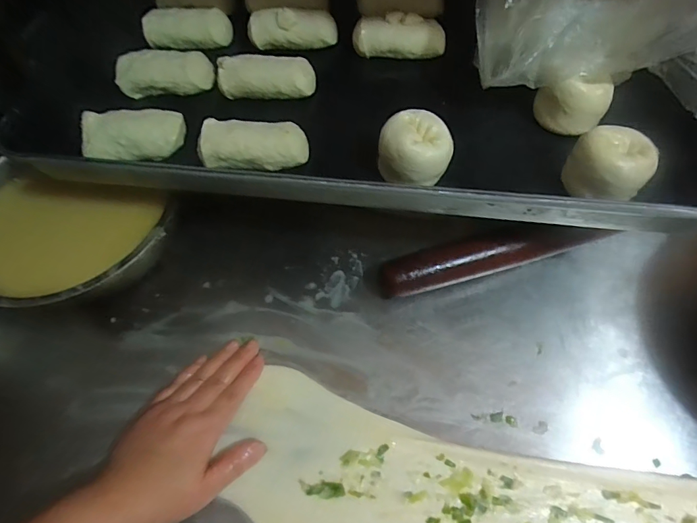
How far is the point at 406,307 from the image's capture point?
42.3 cm

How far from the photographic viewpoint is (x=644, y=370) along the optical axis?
38.9 centimetres

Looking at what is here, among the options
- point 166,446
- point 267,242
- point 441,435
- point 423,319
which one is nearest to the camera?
point 166,446

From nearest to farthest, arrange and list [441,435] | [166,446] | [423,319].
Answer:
1. [166,446]
2. [441,435]
3. [423,319]

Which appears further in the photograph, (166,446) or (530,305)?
(530,305)

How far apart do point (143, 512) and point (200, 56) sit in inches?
15.85

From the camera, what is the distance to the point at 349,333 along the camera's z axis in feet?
1.359

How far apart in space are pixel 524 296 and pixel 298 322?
0.734 ft

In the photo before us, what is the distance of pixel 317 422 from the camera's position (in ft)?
1.216

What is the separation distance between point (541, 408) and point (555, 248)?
16.6 centimetres

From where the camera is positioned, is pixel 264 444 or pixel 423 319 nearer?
pixel 264 444

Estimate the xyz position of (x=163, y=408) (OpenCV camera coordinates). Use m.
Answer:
(-0.155, 0.123, 0.359)

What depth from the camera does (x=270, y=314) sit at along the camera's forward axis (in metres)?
0.425

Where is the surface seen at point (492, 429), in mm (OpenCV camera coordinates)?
(123, 143, 366)

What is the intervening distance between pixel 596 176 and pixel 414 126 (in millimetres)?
145

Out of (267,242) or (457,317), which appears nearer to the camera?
(457,317)

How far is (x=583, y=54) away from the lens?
35.4cm

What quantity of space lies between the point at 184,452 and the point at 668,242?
0.508 metres

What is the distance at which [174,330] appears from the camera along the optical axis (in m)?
0.427

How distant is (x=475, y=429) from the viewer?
367 mm

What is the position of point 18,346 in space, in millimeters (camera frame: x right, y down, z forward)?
(-441, 113, 573)

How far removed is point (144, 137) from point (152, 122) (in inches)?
0.65

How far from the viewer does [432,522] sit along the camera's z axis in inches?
13.05
